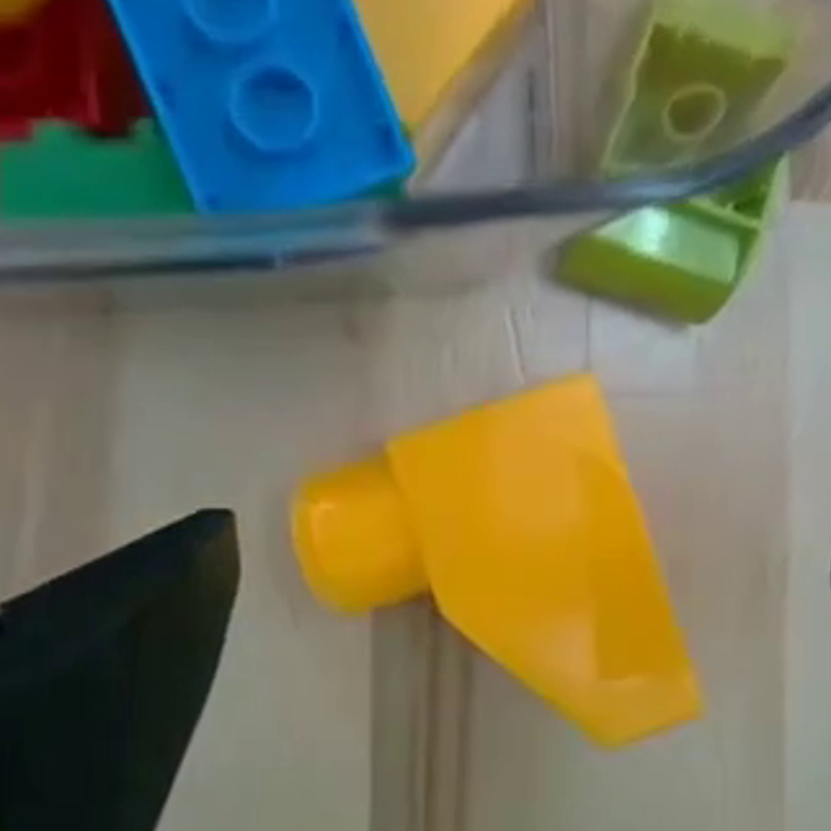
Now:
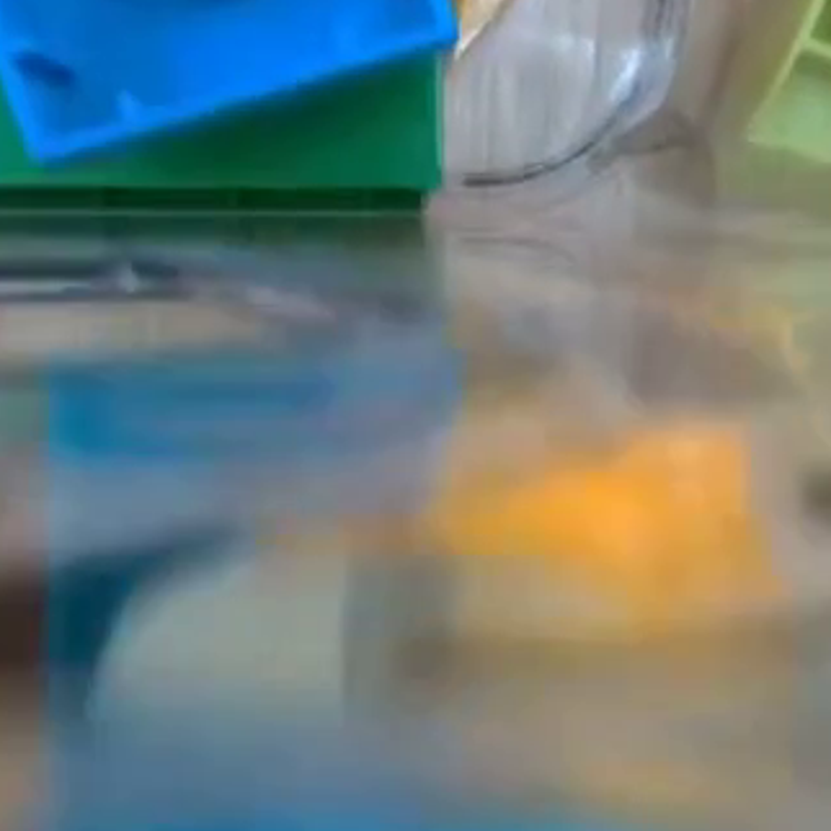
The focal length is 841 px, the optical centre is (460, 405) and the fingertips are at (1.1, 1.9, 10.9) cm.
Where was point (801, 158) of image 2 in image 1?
[619, 251]
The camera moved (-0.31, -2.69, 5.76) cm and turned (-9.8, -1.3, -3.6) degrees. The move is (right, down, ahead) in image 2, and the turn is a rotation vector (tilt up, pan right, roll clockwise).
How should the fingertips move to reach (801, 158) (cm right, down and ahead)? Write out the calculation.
Match in image 1: (619, 251)
Lens distortion: small
Without the rotation = (619, 251) rotated by (9.8, 1.3, 3.6) degrees = (661, 107)
Shift in x = 661 - 801 = -140 px
Pixels from centre = 661 - 460 = 201 px
Depth = (focal length × move right - pixels from centre × move ahead) / shift = (841 × (-0.31) - 201 × 5.76) / (-140) = (-260.71 - 1157.76) / (-140) = -1418.47 / (-140) = 10.1 cm
Right of the camera = (x - centre x) × depth / focal length = (801 - 460) × 10.1 / 841 = 4.1 cm
Down from the camera = (y - centre y) × depth / focal length = (158 - 405) × 10.1 / 841 = -3.0 cm
From the fingertips = (right, down, depth) - fingertips = (4.1, -3.0, 10.1) - (1.1, 1.9, 10.9) = (3.0, -4.9, -0.8) cm
Between the fingers? no
